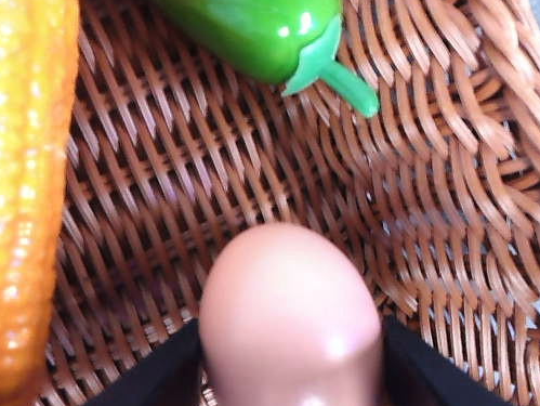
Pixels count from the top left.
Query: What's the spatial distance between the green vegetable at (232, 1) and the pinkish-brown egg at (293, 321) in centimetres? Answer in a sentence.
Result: The straight-line distance between the green vegetable at (232, 1) and the pinkish-brown egg at (293, 321) is 7.2cm.
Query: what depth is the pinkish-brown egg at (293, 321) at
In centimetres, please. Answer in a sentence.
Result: The distance from the camera to the pinkish-brown egg at (293, 321) comes out to 10.9cm.
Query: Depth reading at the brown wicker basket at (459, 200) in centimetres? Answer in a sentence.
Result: The depth of the brown wicker basket at (459, 200) is 11.9cm.
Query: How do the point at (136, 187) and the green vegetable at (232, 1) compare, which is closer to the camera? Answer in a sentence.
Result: Of the green vegetable at (232, 1) and the point at (136, 187), the one nearer the lens is the green vegetable at (232, 1).
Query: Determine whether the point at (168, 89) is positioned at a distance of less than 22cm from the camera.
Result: yes
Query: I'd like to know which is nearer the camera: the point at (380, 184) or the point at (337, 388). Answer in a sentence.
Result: Looking at the point at (380, 184) and the point at (337, 388), what sits nearer the lens is the point at (337, 388).
